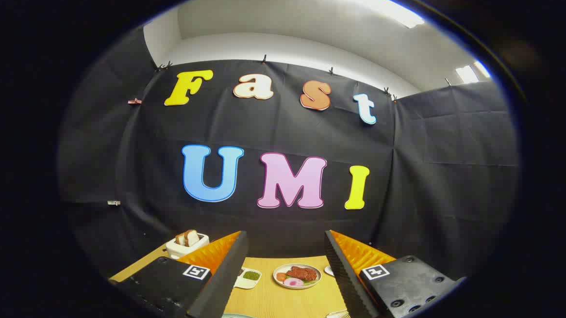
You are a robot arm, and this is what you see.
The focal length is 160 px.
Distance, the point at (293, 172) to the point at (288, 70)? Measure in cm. 72.9
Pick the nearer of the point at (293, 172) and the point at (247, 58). point at (293, 172)
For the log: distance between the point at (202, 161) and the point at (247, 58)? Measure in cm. 93.8
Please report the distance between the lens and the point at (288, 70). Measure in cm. 86.4
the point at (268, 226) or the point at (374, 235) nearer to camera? point at (268, 226)
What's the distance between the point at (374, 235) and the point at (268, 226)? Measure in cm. 84.9
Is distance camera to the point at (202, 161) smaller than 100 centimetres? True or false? True.
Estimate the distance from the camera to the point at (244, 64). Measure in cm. 82.1
